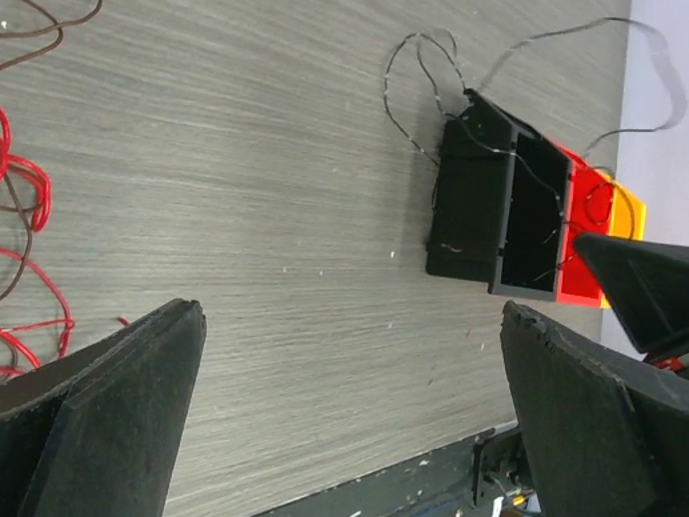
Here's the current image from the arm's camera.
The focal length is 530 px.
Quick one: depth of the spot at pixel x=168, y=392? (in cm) roughly 12.1 centimeters
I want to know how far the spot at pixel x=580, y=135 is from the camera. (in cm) roughly 69.2 centimeters
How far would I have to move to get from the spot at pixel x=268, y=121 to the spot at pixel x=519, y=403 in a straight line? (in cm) roughly 27.2 centimeters
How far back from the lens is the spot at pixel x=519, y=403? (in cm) roughly 13.1 centimeters
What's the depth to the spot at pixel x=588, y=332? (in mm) roughly 776 millimeters
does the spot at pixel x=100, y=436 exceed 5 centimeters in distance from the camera yep
